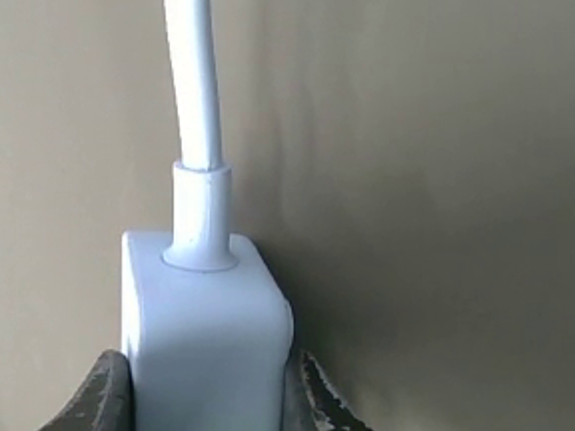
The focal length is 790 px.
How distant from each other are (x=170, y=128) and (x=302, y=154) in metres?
0.041

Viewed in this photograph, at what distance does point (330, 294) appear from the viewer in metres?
0.151

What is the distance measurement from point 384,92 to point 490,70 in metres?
0.020

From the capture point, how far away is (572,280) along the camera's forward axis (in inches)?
4.60

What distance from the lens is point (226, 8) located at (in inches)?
6.24

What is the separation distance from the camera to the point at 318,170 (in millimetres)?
148

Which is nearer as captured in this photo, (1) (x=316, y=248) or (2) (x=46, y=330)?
(1) (x=316, y=248)

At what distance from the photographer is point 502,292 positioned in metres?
0.125

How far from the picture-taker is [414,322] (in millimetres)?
138

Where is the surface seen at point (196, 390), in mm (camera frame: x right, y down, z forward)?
(-15, 28, 123)

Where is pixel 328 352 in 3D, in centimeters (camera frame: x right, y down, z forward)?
(0.8, 2.7, 15.4)

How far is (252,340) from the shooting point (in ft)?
0.403

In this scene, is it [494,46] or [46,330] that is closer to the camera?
[494,46]

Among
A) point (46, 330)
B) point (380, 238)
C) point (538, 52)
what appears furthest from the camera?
point (46, 330)

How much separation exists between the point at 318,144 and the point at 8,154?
128 mm

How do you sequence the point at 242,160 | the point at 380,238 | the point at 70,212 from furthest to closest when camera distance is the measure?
1. the point at 70,212
2. the point at 242,160
3. the point at 380,238

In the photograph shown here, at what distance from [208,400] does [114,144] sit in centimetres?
9.1

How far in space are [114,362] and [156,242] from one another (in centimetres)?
2.4

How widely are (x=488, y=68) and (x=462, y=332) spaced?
43 mm

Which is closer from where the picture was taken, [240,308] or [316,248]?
[240,308]

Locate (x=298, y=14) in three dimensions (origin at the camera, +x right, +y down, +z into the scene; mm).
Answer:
(2, -36, 146)

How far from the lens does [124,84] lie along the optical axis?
18.7 cm

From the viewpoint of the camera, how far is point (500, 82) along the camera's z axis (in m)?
0.120
